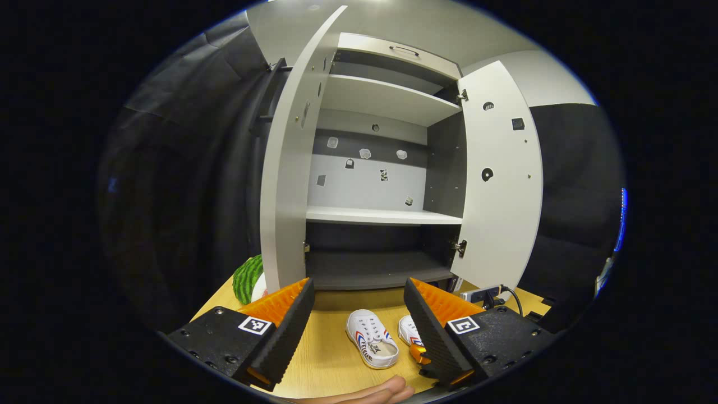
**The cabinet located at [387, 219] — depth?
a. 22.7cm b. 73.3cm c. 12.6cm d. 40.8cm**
d

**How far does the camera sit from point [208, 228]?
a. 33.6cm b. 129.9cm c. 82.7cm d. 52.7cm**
d

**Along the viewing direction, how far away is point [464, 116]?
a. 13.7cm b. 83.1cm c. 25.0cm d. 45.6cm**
d

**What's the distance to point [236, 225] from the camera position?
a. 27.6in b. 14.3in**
a

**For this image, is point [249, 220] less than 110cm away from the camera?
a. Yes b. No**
a

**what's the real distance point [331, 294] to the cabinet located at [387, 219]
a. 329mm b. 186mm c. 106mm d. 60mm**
a

